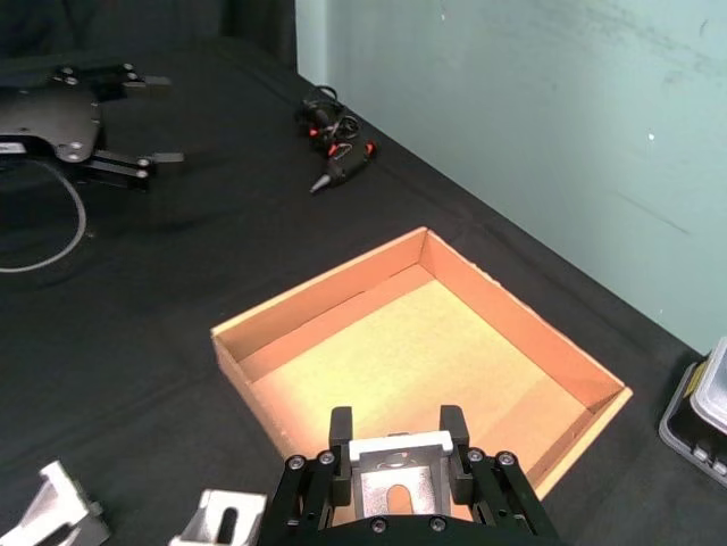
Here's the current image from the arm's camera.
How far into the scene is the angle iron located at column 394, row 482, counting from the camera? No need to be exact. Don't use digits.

six inches

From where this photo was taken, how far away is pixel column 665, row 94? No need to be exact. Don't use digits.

twenty-two inches

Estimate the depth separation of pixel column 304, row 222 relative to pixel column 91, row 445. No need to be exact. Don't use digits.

seven inches

